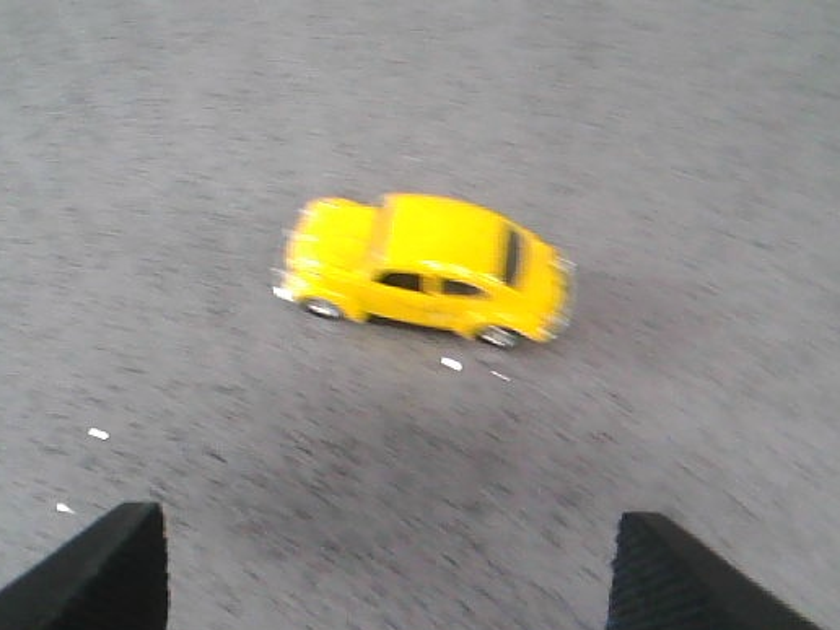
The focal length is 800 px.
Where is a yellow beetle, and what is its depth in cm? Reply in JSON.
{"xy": [435, 261], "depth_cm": 28.8}
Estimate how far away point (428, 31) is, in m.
0.397
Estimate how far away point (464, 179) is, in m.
0.353
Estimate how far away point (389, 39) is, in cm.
39.6
